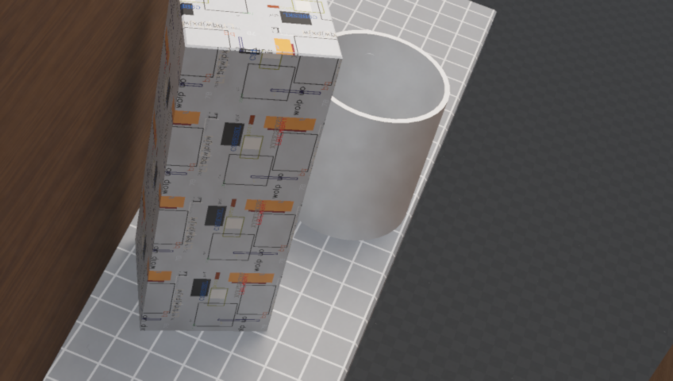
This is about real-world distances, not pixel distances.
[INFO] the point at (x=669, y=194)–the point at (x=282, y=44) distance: 1.68 metres
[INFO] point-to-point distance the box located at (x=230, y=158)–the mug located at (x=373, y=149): 0.13 metres
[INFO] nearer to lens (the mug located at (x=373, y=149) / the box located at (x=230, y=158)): the box
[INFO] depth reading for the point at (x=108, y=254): 0.64 metres
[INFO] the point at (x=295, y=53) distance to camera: 0.50 metres
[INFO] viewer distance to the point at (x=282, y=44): 0.51 metres
